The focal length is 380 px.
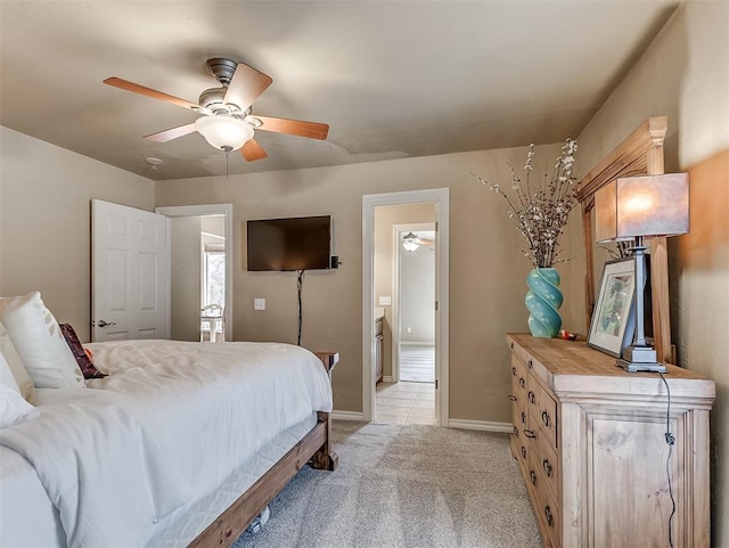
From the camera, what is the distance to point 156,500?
1.17m

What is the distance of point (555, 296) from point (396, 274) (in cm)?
280

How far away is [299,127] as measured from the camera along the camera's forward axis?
7.14ft

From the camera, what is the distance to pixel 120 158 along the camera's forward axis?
3.51 m

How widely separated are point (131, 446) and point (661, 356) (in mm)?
1928

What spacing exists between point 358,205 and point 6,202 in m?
2.72

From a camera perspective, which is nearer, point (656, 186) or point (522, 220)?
point (656, 186)

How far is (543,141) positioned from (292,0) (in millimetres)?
2354

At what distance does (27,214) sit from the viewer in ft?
9.85

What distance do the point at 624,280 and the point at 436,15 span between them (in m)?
1.43

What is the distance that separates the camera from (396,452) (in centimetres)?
284

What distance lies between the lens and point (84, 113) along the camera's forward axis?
8.48 ft

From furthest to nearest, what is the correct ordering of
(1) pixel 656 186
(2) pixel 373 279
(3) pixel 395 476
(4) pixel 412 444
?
(2) pixel 373 279 > (4) pixel 412 444 > (3) pixel 395 476 > (1) pixel 656 186

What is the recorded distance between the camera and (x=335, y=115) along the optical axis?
2.63 metres

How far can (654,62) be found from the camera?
1810 mm

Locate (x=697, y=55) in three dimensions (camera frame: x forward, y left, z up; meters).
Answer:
(1.48, -1.28, 0.84)

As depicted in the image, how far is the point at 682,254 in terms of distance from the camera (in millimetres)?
1580

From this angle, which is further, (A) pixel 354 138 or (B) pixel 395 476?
(A) pixel 354 138

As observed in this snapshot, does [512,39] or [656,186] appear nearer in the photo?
[656,186]

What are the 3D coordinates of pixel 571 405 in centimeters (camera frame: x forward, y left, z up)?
(142, -76, -48)

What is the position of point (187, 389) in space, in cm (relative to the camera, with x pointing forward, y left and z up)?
(145, 67, -43)

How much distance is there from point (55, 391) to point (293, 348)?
48.4 inches

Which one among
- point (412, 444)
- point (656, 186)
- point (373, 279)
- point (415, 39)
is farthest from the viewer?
point (373, 279)
